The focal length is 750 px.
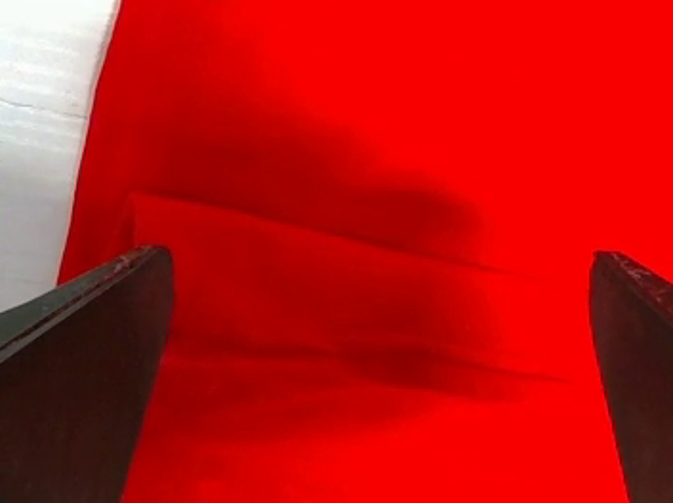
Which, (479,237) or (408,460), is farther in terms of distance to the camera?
(408,460)

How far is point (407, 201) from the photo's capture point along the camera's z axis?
19.5cm

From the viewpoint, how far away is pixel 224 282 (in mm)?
193

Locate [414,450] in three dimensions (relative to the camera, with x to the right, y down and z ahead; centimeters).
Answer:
(2.4, 6.0, 23.0)

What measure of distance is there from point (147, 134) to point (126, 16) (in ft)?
0.089

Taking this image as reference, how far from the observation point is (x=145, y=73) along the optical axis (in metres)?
0.169

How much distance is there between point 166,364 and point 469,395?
0.088 m

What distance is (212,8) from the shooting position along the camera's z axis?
0.165 m

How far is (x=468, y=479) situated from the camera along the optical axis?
0.239 metres

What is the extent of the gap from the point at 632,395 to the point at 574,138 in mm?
95

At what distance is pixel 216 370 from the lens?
0.205 meters

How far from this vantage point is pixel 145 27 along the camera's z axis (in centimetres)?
16.5

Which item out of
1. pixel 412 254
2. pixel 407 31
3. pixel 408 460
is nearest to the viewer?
pixel 407 31

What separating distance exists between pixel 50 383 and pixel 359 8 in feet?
0.352

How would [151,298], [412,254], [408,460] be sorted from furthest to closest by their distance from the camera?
1. [408,460]
2. [412,254]
3. [151,298]

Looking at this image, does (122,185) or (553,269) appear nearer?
(122,185)

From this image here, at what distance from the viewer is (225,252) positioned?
0.624ft

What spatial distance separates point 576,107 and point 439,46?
43mm

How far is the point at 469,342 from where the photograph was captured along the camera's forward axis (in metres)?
0.217

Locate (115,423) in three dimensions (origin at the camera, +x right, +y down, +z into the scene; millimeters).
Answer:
(-36, 28, 130)

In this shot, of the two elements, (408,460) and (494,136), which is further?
(408,460)

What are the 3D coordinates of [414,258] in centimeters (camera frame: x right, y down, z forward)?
(2.1, 0.2, 20.2)

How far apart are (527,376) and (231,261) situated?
0.097 m
